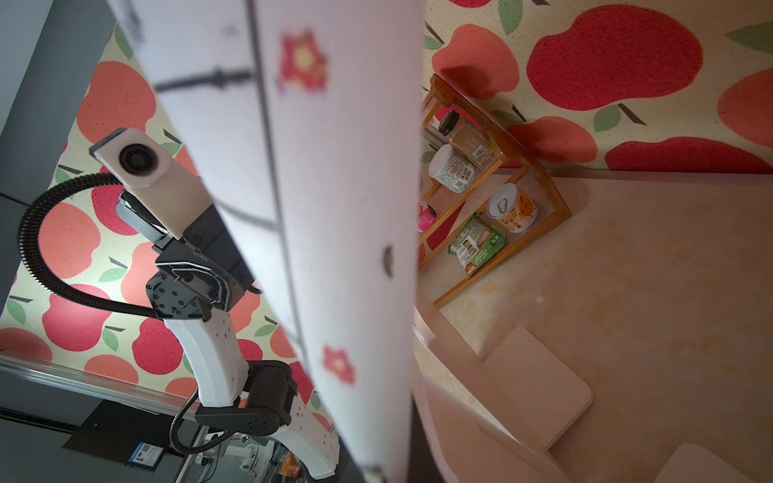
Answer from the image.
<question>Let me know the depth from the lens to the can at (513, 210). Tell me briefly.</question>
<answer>The depth of the can at (513, 210) is 52.0 cm.</answer>
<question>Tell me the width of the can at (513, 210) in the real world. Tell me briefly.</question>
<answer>Measured across, the can at (513, 210) comes to 9.1 cm.</answer>
